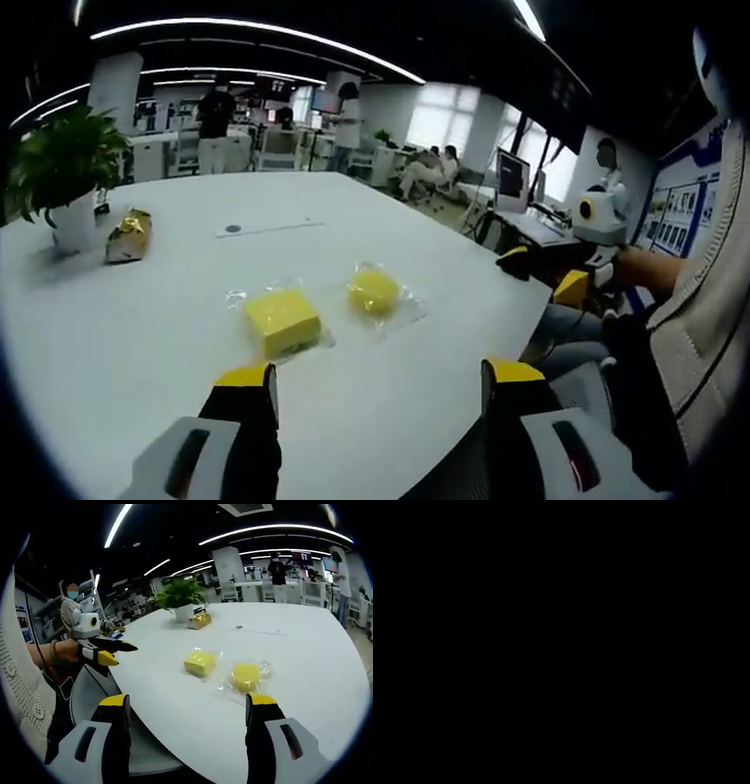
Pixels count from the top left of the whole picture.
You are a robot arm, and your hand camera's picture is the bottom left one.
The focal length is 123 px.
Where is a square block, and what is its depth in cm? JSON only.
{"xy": [200, 662], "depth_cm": 37.4}
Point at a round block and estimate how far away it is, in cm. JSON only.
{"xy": [245, 676], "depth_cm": 27.5}
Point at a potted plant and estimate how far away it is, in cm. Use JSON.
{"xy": [181, 595], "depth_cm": 81.5}
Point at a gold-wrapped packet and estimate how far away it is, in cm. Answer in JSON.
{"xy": [200, 620], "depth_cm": 73.0}
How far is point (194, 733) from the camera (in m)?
0.216
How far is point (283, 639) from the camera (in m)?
0.399
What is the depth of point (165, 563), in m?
4.799
